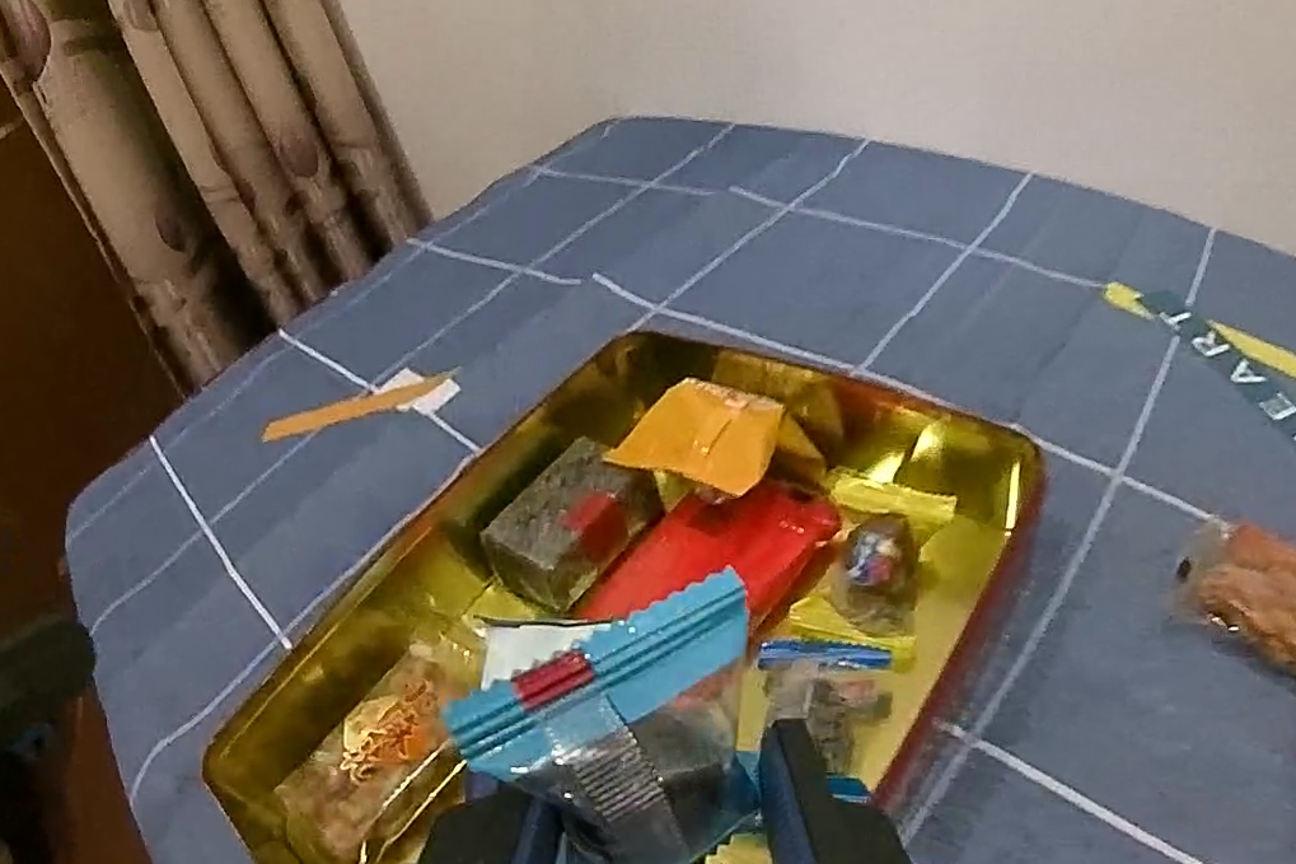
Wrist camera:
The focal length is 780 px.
Judging by the photo, is the gold tin at (993, 432) more to the left or more to the right than the grey block at (555, 531)?

Right

Judging by depth from the camera, is the blue-wrapped snack at (618, 734) farther or closer than the gold tin at (993, 432)?

Closer

I need the gold tin at (993, 432) at the HEART label at (1248, 378). Do I move it left or right in the picture?

Right

